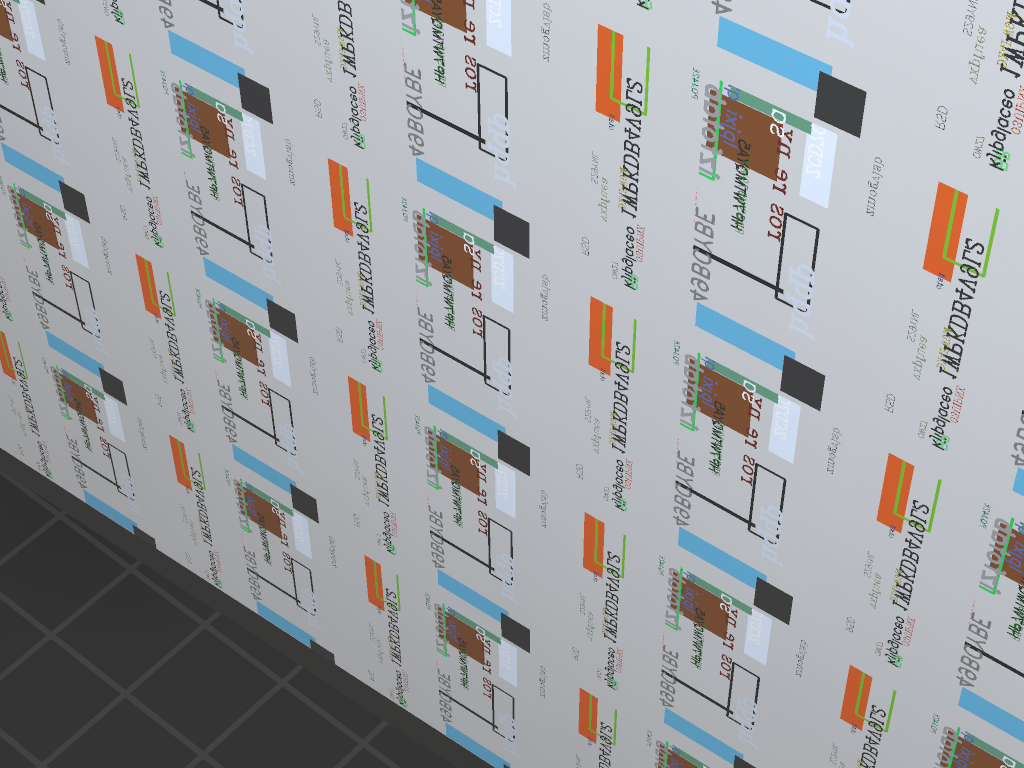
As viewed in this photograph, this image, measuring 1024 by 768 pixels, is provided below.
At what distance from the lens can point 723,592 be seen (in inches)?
14.52

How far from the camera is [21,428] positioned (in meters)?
0.509

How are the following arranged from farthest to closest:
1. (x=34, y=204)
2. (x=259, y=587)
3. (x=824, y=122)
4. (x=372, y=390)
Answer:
1. (x=259, y=587)
2. (x=34, y=204)
3. (x=372, y=390)
4. (x=824, y=122)

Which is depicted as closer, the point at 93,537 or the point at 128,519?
the point at 128,519

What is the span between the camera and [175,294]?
0.424 meters

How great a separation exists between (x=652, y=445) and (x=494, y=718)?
0.374 feet

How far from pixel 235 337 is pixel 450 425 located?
53mm

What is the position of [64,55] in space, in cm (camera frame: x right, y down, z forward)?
(-8.0, -5.9, 39.5)

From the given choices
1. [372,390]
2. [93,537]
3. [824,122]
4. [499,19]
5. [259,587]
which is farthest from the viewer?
[93,537]

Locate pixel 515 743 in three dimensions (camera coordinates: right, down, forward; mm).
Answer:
(1, 73, 451)

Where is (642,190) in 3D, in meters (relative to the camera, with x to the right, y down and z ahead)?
(0.019, -0.028, 0.318)

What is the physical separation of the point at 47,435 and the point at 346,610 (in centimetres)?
8.9

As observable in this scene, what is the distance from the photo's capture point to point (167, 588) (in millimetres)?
659

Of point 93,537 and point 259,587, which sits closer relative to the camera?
point 259,587

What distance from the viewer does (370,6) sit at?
33.1 cm

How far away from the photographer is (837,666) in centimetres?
36.1

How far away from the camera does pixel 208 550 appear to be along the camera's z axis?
0.486m

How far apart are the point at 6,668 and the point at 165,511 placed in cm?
17.6

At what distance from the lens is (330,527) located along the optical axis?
443mm

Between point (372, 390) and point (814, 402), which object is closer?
point (814, 402)

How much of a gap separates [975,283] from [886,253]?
0.013 meters

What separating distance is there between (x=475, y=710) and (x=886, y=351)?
174 mm

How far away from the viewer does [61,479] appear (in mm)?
513
